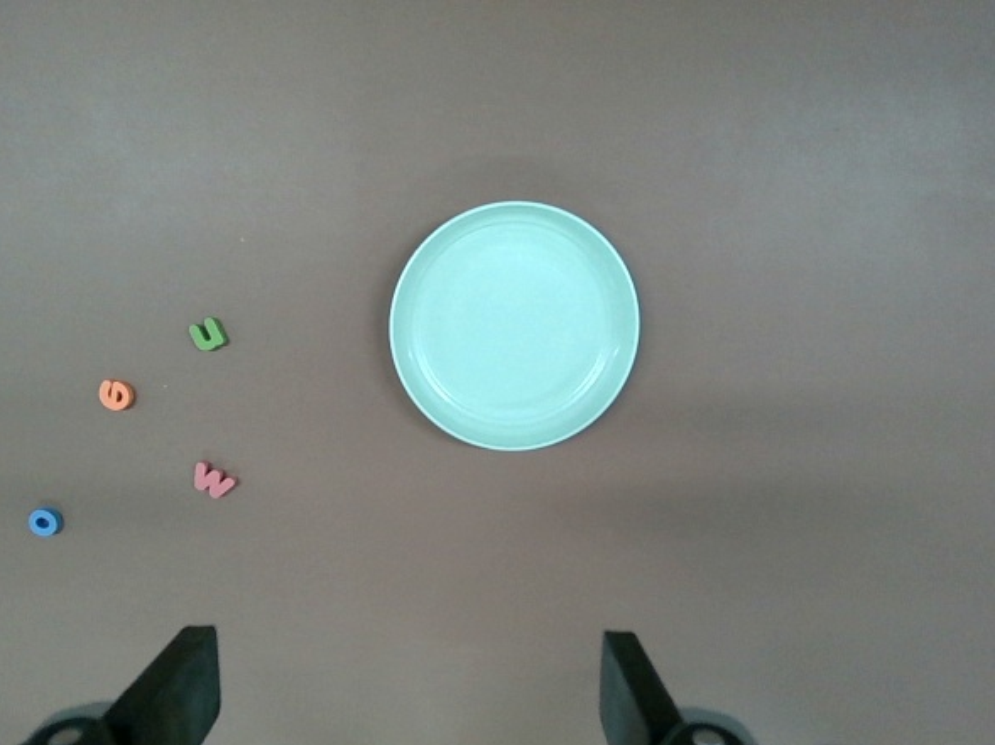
move to the blue plate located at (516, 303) in tool frame ... right: 6.1 cm, up: 10.2 cm and forward: 38.6 cm
